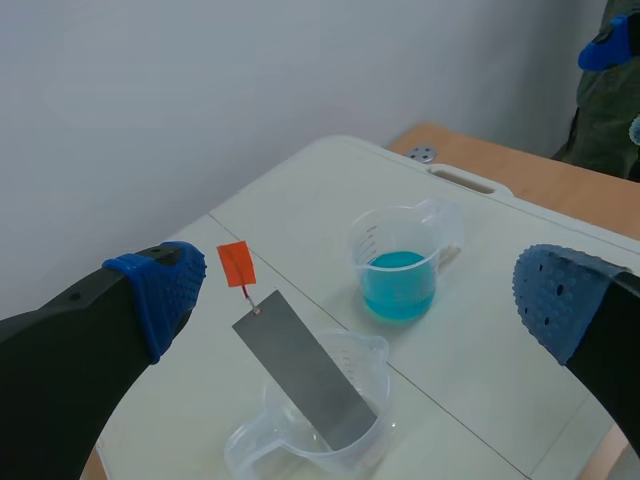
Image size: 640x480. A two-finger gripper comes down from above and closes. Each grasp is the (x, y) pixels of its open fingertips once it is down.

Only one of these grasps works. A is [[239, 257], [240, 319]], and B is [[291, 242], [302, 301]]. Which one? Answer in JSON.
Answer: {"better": "A", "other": "misses"}

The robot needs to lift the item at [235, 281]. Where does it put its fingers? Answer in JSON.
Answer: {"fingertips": [[212, 290], [286, 273]]}

